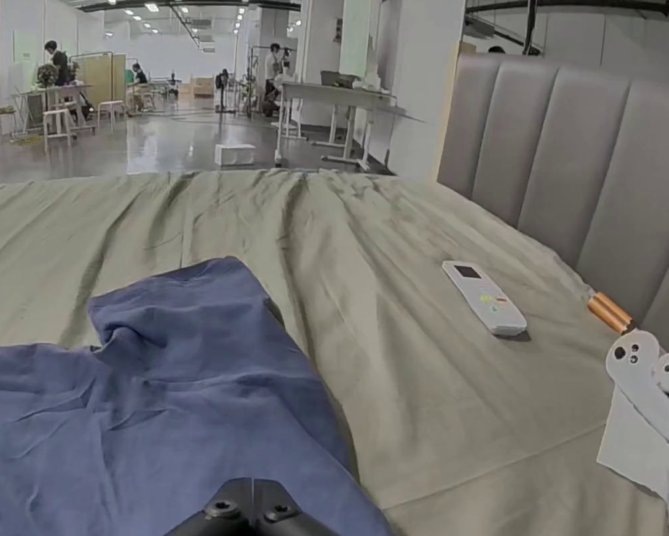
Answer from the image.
<question>Can you tell me whether pixel <434, 6> or pixel <381, 484> is closer to the camera?</question>
<answer>pixel <381, 484></answer>
<question>Pixel <318, 133> and pixel <349, 104>: distance? Report lengths in meters. Leave out the unit.</question>
<answer>2.07</answer>
<question>What depth would a depth sensor at the camera report for pixel <318, 133>? Report lengths in meters. Leave out the unit.</question>
<answer>5.10</answer>
<question>Along the viewing direction, how far away is pixel <455, 255>? Report lengths in meters. Leave out the unit.</question>
<answer>0.53</answer>
<question>Not the pixel distance, the real one: how far is pixel <271, 100> from pixel <381, 484>? Report lengths in meters. Leave out the unit.</question>
<answer>7.00</answer>
<question>Camera-to-pixel <61, 33> range? Report lengths in meters. Leave out the unit.</question>
<answer>4.82</answer>
